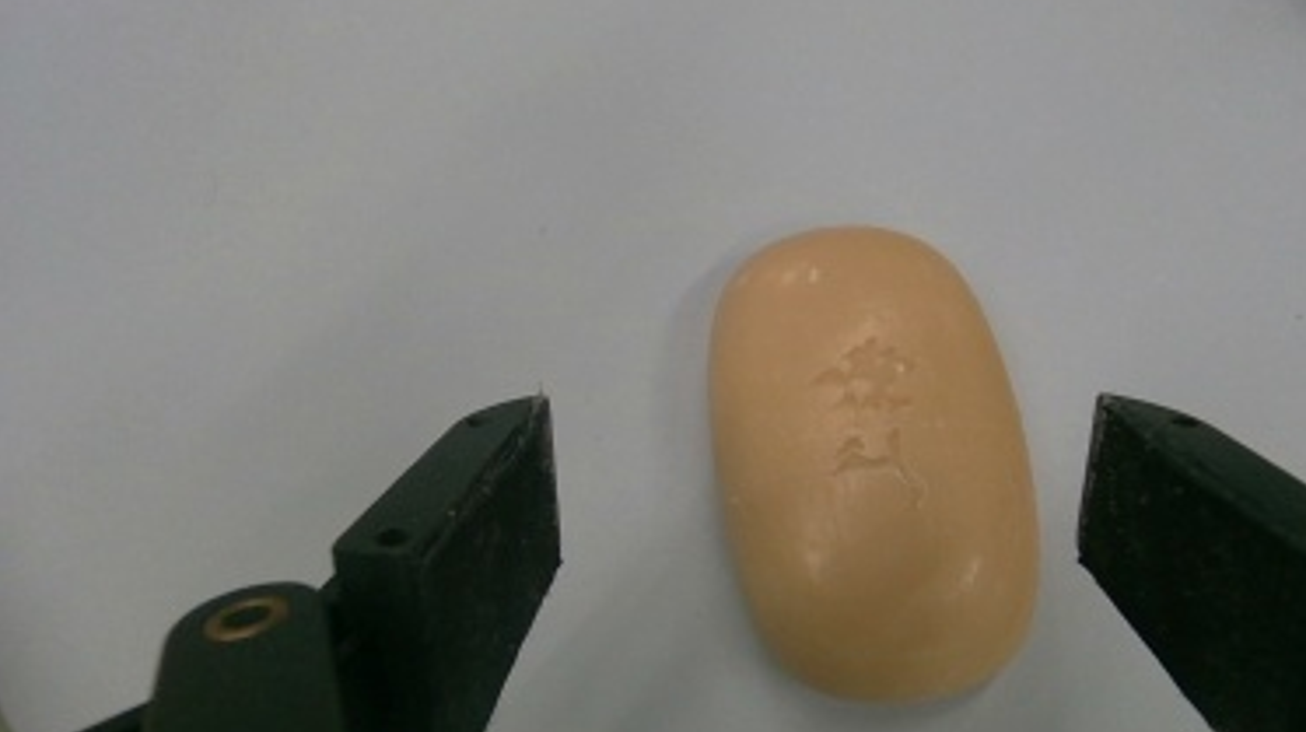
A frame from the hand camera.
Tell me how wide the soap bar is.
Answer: 2.2 inches
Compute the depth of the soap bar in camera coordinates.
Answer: 5.2 inches
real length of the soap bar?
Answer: 3.5 inches
